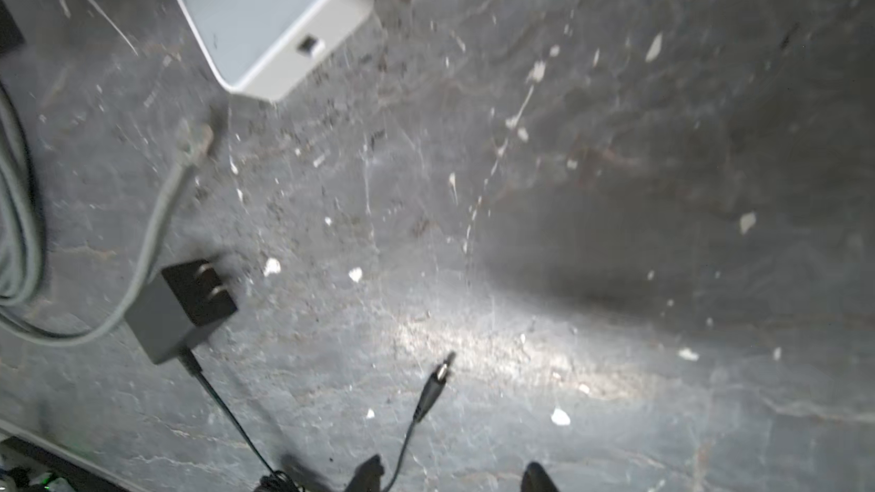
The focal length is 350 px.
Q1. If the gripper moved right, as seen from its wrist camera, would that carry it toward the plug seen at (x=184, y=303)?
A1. no

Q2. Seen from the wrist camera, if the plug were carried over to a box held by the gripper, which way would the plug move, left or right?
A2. right

